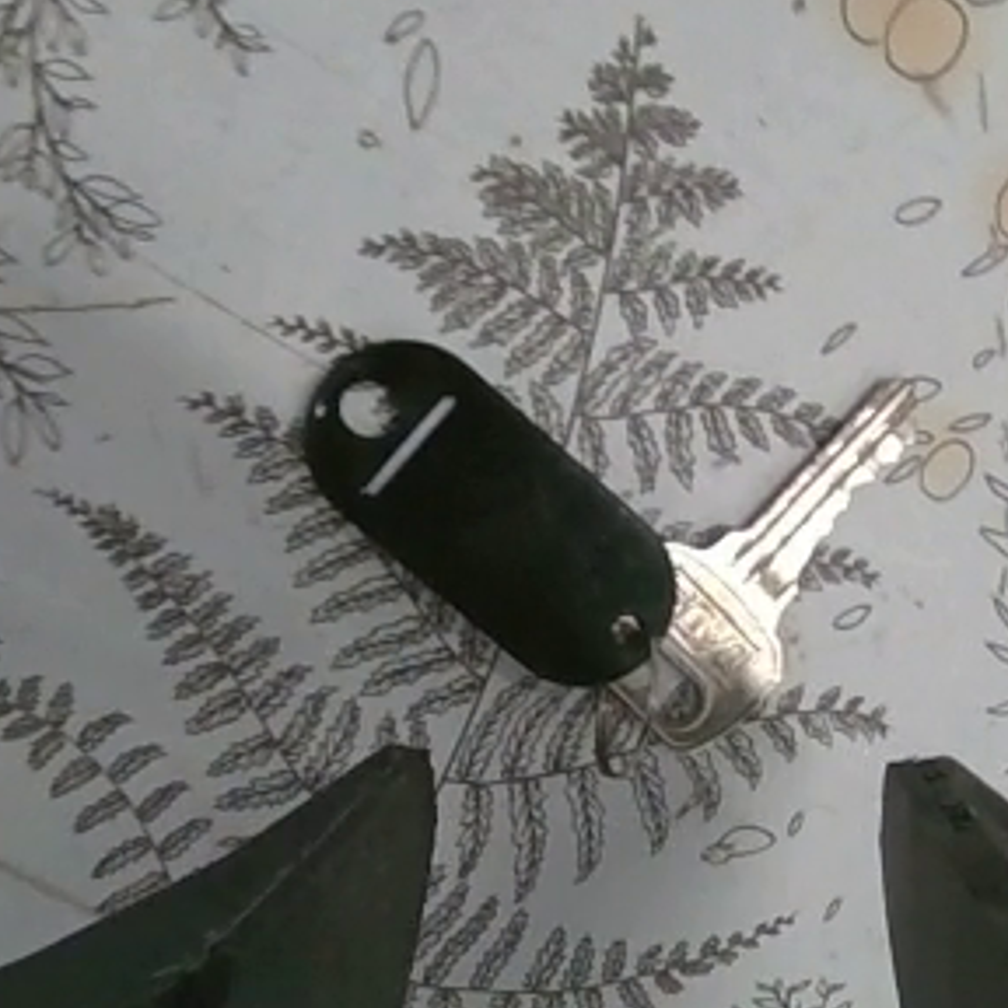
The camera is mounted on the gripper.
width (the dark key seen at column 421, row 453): 0.8in
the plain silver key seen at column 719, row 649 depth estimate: 6.6in
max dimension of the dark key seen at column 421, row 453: 1.9in
